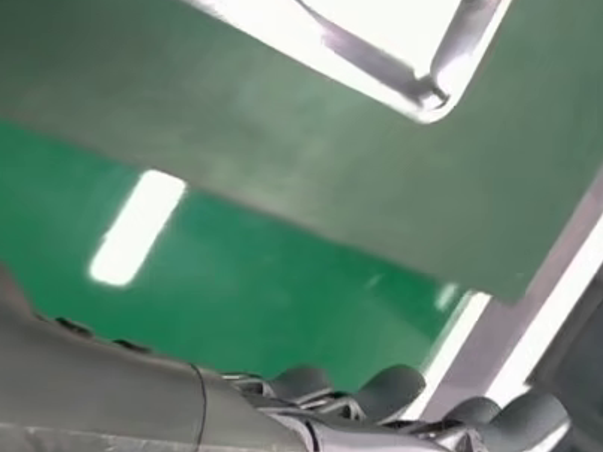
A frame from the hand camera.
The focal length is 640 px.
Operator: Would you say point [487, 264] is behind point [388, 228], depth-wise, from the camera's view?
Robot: Yes
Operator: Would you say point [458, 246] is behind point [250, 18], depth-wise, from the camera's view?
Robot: Yes
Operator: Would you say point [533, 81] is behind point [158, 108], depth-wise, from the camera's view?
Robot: Yes
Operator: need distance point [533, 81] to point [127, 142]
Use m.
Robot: 0.340 m
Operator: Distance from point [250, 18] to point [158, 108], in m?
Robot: 0.111 m
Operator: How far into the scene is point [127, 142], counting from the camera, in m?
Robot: 0.337 m
